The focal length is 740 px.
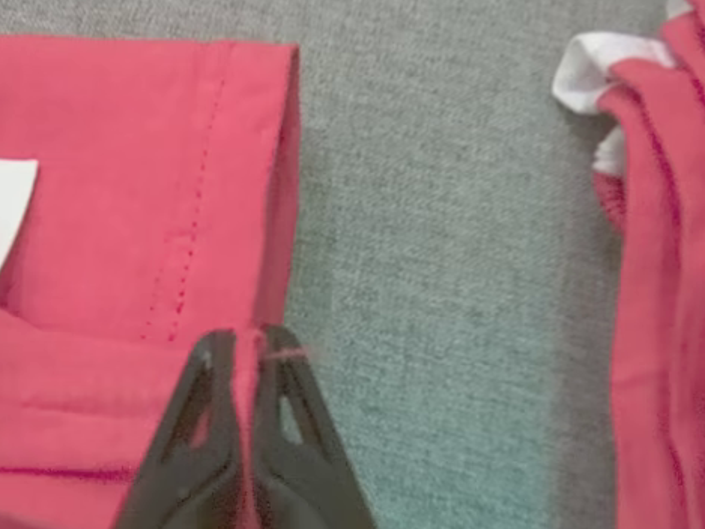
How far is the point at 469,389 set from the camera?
0.141 meters

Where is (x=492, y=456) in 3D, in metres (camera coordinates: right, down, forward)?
(0.025, 0.035, 0.137)

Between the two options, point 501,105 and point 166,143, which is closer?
point 166,143

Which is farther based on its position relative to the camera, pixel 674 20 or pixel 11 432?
pixel 674 20

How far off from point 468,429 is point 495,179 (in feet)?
0.166

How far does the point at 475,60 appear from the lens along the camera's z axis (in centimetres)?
16.5

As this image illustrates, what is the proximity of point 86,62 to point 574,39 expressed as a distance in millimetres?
96

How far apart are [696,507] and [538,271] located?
2.10 inches

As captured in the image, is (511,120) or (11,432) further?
(511,120)

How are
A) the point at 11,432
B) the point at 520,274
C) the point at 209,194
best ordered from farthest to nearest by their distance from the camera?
the point at 520,274, the point at 209,194, the point at 11,432

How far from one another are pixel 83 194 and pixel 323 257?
47 mm

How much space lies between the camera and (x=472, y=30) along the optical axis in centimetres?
16.8

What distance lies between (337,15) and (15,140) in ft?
0.246

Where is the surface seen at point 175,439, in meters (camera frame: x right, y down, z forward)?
(-0.020, 0.020, 0.080)

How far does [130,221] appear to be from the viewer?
12.5 centimetres

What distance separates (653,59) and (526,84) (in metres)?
0.025

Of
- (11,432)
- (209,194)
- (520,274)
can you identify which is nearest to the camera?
(11,432)

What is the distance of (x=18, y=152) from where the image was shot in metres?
0.132

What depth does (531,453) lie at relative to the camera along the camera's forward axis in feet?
0.454

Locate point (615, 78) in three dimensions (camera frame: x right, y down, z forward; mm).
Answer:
(47, -33, 143)

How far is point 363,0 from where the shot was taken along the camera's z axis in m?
0.168

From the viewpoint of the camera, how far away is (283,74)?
0.133 metres

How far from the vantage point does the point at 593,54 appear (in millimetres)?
150
